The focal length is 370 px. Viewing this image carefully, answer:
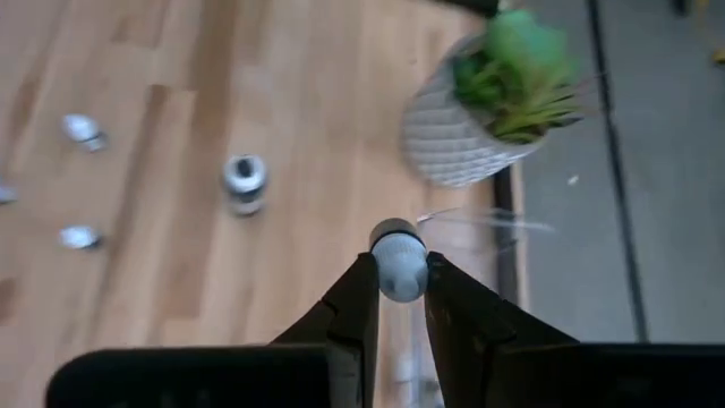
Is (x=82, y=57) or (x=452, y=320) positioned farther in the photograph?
(x=82, y=57)

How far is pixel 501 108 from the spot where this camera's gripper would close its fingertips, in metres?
0.27

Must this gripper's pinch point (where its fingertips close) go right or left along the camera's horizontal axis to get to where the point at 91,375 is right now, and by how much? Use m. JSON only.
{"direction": "left", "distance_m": 0.037}

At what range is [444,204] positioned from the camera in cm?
44.4

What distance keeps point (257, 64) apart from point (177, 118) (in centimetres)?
11.0

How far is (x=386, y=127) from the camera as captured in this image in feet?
1.47

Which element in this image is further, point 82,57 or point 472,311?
point 82,57

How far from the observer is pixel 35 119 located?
33.8 centimetres

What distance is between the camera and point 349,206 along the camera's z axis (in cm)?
40.8

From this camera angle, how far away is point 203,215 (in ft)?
1.18

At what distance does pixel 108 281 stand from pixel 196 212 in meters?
0.09

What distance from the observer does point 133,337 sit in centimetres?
31.7

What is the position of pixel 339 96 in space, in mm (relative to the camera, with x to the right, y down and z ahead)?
(-31, -130, 441)

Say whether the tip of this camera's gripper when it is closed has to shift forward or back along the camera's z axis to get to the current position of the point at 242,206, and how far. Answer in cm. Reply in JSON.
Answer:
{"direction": "forward", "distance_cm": 22.3}

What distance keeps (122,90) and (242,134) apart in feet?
0.41

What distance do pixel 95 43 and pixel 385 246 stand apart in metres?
0.43

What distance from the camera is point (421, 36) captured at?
504 millimetres

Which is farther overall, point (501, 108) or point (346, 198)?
point (346, 198)

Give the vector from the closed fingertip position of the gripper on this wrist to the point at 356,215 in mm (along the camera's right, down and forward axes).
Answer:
(-20, -7, 298)

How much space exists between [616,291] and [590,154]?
0.64 m

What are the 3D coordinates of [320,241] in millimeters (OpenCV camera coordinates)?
(-47, 38, 388)

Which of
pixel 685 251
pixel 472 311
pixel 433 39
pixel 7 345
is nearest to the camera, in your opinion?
pixel 472 311

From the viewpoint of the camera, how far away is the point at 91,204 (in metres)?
0.33

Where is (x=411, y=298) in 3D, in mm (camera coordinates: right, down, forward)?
(13, 25, 100)

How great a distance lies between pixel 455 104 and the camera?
332mm

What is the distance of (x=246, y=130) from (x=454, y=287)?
36.2 cm

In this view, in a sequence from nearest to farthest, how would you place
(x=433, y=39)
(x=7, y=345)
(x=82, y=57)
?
(x=7, y=345)
(x=82, y=57)
(x=433, y=39)
